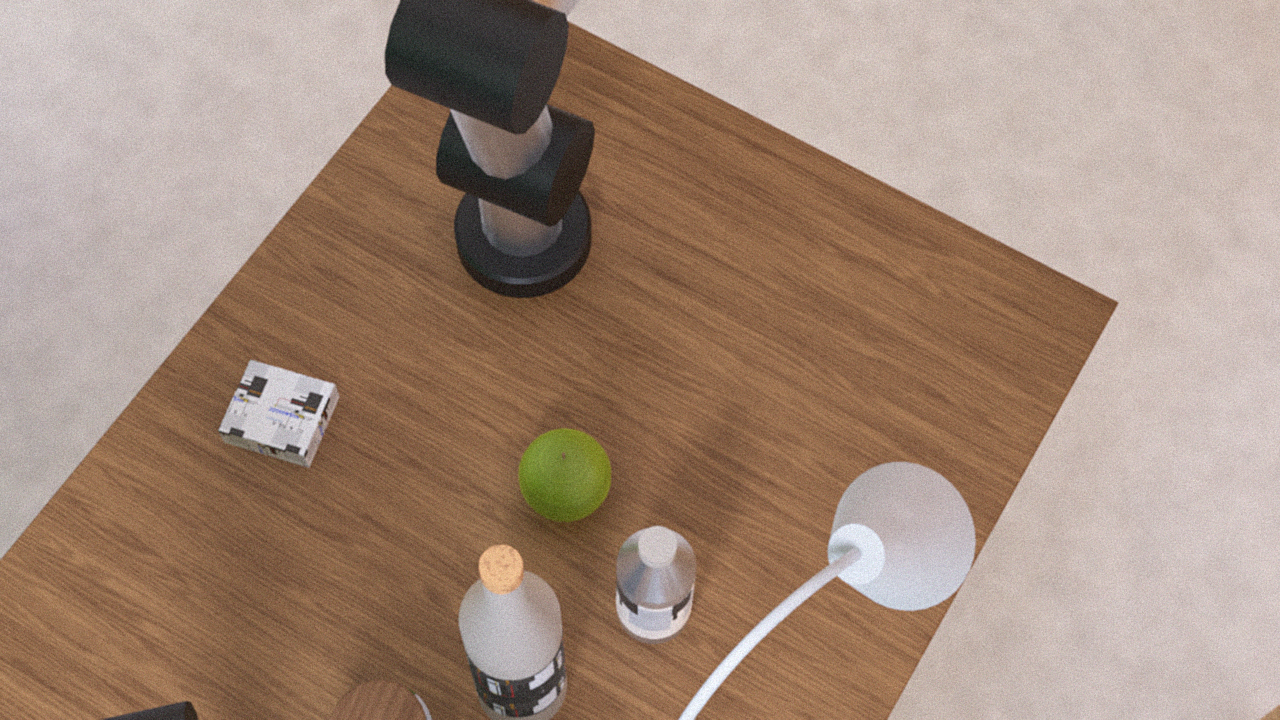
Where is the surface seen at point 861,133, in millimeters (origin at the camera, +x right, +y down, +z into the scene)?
(347, -355, 2701)

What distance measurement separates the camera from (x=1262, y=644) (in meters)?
2.344

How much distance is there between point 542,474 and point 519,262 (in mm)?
229

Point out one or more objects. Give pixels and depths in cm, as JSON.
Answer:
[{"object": "bottle", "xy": [655, 584], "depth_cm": 135.9}]

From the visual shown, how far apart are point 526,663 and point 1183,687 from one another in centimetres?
134.3

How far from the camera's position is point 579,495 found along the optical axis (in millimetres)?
1462

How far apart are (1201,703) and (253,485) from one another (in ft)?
4.550

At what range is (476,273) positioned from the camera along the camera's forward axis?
5.246 feet

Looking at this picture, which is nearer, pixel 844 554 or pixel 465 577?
pixel 844 554

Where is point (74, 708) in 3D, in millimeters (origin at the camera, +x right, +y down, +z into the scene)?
(-471, 290, 1438)

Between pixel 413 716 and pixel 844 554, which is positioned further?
pixel 413 716

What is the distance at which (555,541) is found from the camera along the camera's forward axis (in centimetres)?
150.8

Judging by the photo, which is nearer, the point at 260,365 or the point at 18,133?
the point at 260,365

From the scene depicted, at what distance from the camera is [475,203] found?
5.308ft

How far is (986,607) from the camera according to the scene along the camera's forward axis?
2362 mm

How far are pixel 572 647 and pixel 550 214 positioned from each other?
37.0 cm

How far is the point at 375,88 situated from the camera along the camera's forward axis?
8.942 ft

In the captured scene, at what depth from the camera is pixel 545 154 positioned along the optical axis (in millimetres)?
1450
